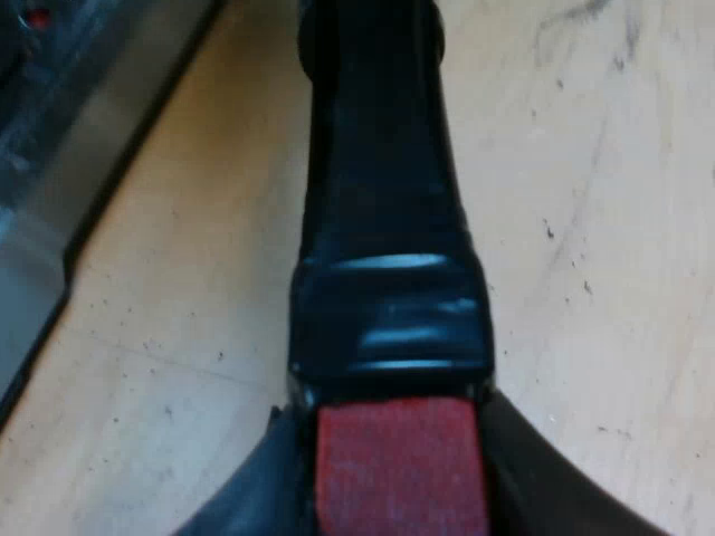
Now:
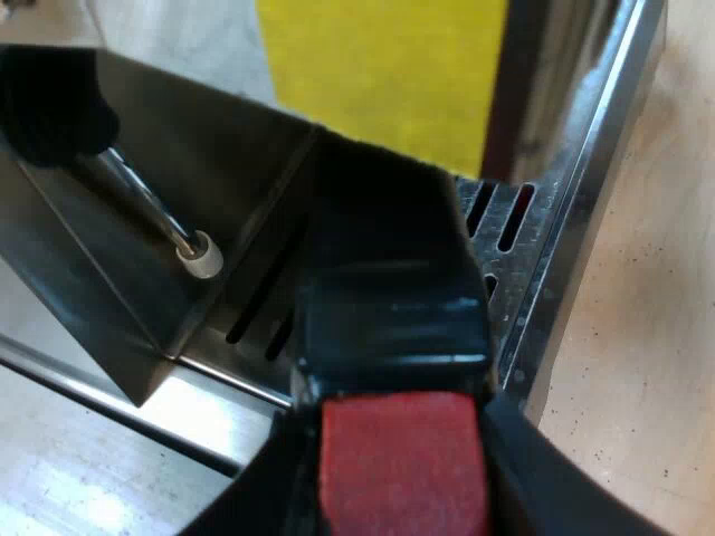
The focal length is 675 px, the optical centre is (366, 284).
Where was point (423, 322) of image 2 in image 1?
moved
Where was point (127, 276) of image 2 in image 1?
out of view
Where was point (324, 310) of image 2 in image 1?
moved
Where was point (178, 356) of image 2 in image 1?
out of view
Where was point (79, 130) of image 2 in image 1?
out of view
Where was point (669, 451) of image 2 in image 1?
[223, 331]
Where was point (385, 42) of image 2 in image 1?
out of view
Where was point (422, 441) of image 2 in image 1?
moved
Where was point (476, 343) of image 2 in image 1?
on the gripper
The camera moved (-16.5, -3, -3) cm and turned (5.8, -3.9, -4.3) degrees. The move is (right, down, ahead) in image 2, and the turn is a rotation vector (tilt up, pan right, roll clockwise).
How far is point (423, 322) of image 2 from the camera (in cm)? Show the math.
In image 1: it moved, so can't triangulate
Depth by eye ≈ 9.1 cm
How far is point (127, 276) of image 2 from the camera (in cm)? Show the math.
In image 1: out of view, so can't triangulate
Depth by eye ≈ 21.4 cm
